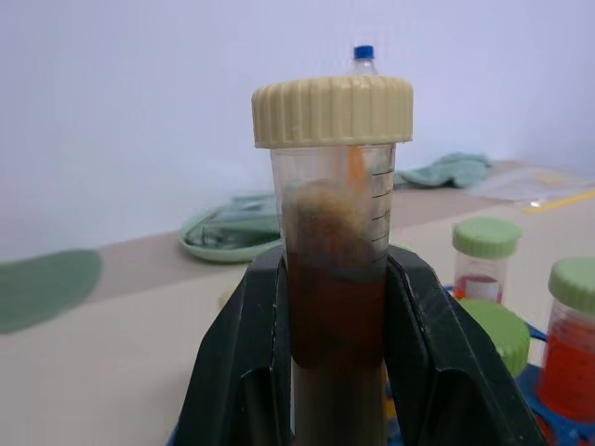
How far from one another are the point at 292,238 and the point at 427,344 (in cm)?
3.3

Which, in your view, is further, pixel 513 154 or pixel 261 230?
pixel 513 154

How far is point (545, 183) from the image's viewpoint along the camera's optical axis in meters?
0.620

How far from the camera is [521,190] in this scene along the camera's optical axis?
600mm

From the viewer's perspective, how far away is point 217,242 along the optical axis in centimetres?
48.7

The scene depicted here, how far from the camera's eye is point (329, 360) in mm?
81

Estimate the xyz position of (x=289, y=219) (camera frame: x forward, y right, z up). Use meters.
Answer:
(0.077, -0.002, 0.001)

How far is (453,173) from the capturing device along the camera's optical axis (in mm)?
658

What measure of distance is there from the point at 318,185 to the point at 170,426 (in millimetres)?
237

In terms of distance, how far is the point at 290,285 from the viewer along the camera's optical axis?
82mm

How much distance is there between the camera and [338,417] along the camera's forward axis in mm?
87

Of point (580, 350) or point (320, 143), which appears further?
point (580, 350)

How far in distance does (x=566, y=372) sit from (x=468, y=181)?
534mm

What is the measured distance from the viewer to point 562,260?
0.170 meters

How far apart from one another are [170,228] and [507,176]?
24.02 inches

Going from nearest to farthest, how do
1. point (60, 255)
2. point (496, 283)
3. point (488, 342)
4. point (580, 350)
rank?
point (488, 342) < point (580, 350) < point (496, 283) < point (60, 255)

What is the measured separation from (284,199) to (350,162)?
0.053 feet

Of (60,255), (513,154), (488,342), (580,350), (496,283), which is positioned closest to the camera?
(488,342)

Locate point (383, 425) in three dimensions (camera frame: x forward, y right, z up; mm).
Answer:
(92, 22, -51)

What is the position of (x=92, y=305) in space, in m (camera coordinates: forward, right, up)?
(0.402, -0.226, -0.090)

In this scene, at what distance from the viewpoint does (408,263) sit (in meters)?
0.079

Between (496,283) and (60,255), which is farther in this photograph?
(60,255)

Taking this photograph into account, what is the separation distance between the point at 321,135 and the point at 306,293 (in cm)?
3.3
